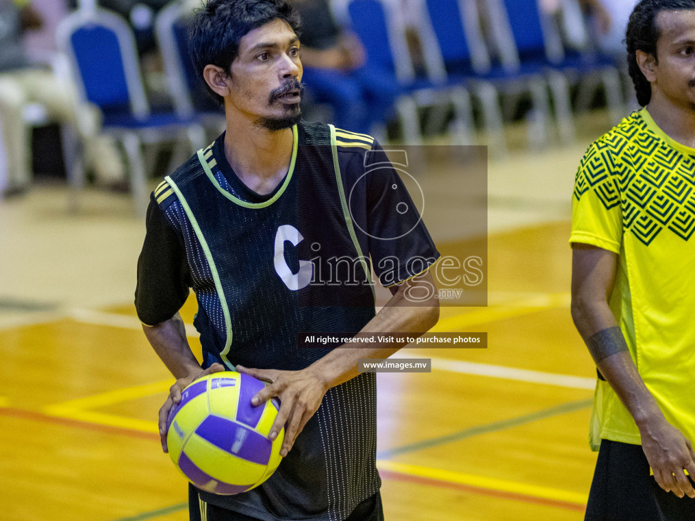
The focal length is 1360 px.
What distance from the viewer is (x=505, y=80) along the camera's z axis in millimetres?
11608

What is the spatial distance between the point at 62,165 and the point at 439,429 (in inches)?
274

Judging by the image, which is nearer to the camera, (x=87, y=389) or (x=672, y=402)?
(x=672, y=402)

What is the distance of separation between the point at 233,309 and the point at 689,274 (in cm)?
92

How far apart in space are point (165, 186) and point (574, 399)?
124 inches

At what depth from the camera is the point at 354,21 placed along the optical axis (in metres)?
10.9

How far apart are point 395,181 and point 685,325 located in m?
0.65

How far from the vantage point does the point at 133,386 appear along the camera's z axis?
6.04 metres

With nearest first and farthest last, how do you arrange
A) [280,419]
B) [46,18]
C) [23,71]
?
1. [280,419]
2. [23,71]
3. [46,18]

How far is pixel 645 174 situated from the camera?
2.74 meters

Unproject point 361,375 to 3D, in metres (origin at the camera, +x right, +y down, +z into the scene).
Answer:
(0.03, 0.24, 2.80)

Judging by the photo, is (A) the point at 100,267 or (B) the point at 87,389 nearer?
(B) the point at 87,389

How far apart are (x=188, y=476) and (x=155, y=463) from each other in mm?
2409

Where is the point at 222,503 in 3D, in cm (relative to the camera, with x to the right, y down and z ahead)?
(-25, 48, 273)

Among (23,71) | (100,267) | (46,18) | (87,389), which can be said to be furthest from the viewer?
(46,18)

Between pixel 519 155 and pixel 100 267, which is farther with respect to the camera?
pixel 519 155

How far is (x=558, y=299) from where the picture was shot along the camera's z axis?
7202 mm

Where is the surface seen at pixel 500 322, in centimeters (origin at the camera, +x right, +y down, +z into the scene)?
(77, 31, 682)

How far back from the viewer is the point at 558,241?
8446 millimetres

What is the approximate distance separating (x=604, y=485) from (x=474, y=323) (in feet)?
13.6

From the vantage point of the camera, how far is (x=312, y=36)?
1034 centimetres

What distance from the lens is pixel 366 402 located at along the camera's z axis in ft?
9.28

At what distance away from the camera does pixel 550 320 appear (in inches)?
267
